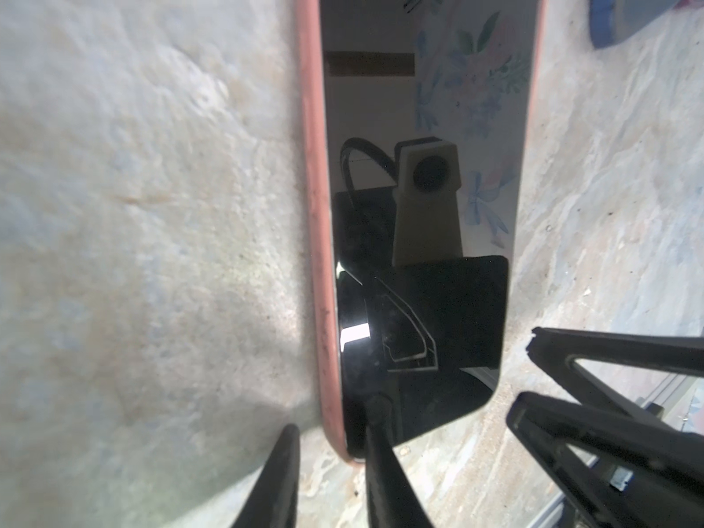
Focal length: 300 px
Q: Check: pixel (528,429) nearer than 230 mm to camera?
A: Yes.
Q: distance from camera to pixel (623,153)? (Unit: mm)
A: 180 mm.
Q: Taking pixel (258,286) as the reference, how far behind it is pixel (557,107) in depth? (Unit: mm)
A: 57 mm.
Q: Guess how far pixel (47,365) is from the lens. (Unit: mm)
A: 57 mm.
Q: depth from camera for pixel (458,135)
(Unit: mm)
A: 101 mm.
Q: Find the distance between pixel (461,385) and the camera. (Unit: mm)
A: 126 mm.
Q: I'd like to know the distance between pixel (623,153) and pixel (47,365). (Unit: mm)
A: 262 mm.
